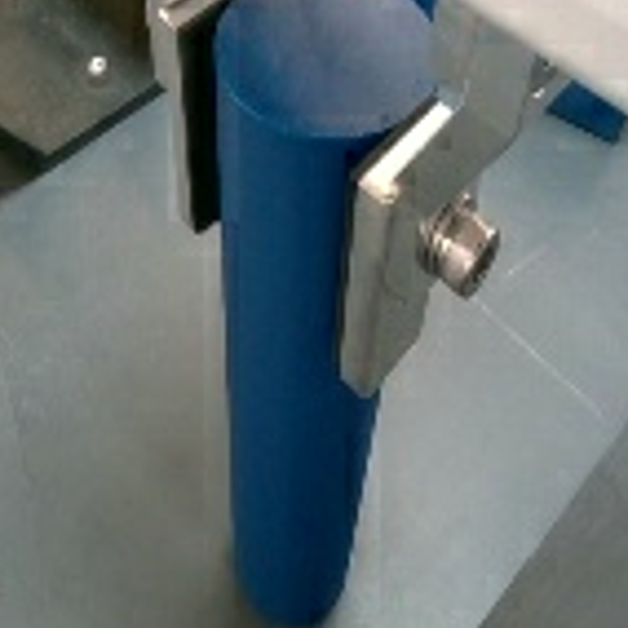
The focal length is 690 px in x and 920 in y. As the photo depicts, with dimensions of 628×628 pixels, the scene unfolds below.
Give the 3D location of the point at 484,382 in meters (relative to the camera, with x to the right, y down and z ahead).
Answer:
(0.068, 0.021, 0.283)

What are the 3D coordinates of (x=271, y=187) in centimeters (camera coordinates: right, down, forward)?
(-0.8, -1.7, 12.4)

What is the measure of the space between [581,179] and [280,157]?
0.270 meters

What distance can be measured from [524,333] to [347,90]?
0.644 feet

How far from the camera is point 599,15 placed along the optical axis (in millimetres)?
72

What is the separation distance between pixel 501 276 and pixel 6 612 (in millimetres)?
226

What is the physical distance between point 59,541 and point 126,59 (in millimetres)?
209

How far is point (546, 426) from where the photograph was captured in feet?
0.899

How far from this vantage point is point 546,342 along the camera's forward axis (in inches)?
11.65

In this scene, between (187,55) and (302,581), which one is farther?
(302,581)

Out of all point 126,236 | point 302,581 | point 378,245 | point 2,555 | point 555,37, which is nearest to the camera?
point 555,37

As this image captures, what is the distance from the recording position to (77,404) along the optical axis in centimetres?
26.3

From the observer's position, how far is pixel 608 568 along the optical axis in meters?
0.209

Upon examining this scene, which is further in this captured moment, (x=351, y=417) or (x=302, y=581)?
(x=302, y=581)

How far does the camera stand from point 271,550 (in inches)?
7.76

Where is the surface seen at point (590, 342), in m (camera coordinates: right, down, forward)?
(0.115, 0.010, 0.298)

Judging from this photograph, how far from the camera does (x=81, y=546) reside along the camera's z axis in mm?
233

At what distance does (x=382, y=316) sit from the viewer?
0.410 ft

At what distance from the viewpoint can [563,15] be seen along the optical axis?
0.074 meters

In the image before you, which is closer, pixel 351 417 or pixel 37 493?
pixel 351 417

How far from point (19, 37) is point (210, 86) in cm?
28.2

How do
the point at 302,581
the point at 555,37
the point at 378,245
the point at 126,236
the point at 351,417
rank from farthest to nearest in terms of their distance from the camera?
the point at 126,236
the point at 302,581
the point at 351,417
the point at 378,245
the point at 555,37

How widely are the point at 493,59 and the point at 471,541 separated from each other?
174 mm
